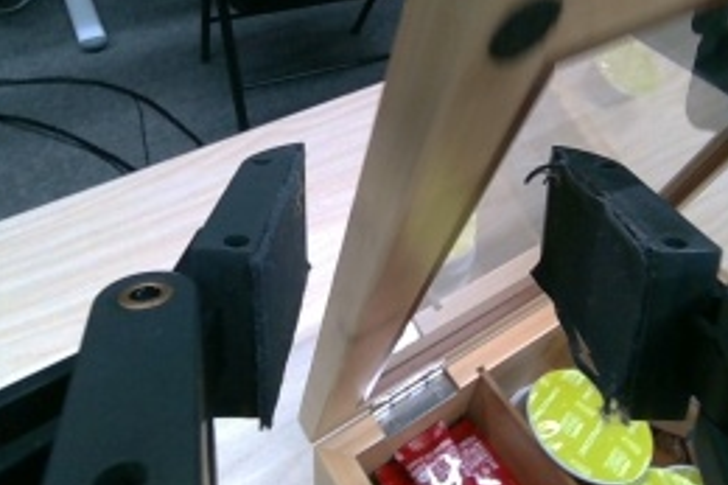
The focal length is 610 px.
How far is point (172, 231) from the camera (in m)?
0.408
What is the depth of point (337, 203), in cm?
43.4
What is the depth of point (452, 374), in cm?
26.8
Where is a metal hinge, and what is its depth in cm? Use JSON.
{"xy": [410, 402], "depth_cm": 25.9}
